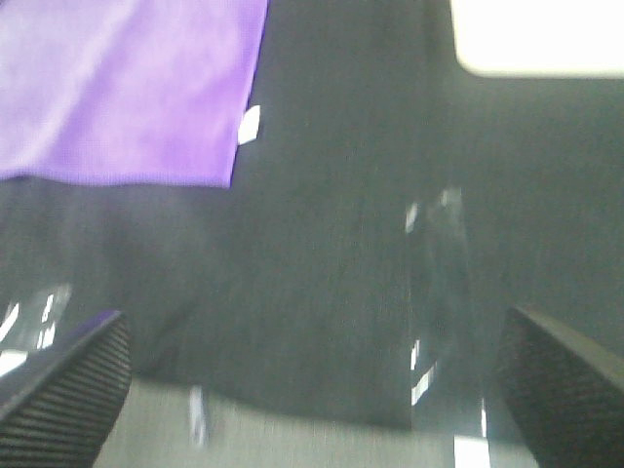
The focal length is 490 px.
Operator: What depth would a depth sensor at the camera report for the point at <126, 89>? Roughly is fine. Write numbers in words.
Robot: four hundred seventy-four millimetres
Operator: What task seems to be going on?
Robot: Probably handling or folding a purple cloth.
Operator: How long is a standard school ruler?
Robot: About 30 cm (12 inches).
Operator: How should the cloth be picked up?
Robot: Pinch an edge or corner and lift gently.
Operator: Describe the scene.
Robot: A dark, glossy surface with light reflections fills most of the view, with a purple cloth at the upper left and part of a white object at the upper right. Two dark, ridged gripper fingers reach in from the lower corners. A greyish area runs along the bottom edge.
Operator: The point at <126, 89> from the spot at <452, 353>, distance? Roughly is fine. Write numbers in words.
Robot: three hundred seventy-seven millimetres
